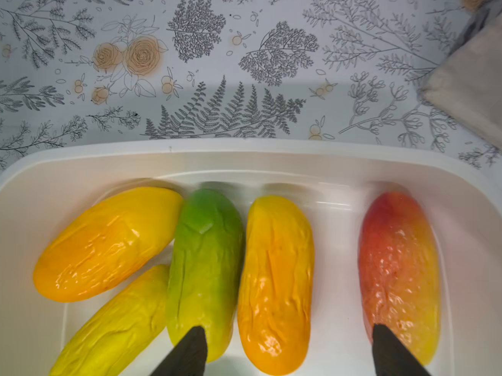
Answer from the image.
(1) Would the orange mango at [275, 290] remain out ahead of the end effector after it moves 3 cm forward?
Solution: Yep.
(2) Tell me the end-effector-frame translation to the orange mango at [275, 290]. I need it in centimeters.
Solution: left by 0.7, down by 4.0 and forward by 6.1
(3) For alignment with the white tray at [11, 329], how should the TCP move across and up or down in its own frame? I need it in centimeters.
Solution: left by 21.1 and down by 8.5
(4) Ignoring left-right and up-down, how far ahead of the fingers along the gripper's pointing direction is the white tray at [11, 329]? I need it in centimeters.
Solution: 6.7
